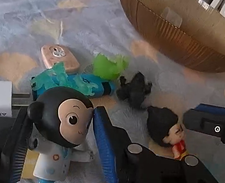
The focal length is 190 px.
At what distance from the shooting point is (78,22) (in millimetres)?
276

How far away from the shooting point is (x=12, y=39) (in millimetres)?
205

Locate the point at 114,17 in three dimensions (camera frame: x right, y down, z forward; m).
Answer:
(0.007, -0.127, 0.320)

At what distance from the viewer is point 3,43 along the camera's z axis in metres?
0.196

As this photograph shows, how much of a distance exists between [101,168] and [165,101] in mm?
118

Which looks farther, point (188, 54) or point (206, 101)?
point (206, 101)

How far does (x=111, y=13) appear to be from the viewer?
12.88 inches

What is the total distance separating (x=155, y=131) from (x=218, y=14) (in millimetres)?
333

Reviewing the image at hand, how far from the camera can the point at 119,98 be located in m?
0.207

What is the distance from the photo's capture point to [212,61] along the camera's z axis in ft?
0.726

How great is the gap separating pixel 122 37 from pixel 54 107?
208 millimetres

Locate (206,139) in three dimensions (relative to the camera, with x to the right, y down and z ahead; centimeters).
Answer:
(11.8, 6.1, 21.5)

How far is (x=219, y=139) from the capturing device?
0.222m

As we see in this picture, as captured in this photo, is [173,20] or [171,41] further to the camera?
[173,20]

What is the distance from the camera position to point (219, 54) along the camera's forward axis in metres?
0.206

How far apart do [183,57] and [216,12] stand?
0.755 feet

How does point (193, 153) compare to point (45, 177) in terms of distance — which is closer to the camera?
point (45, 177)
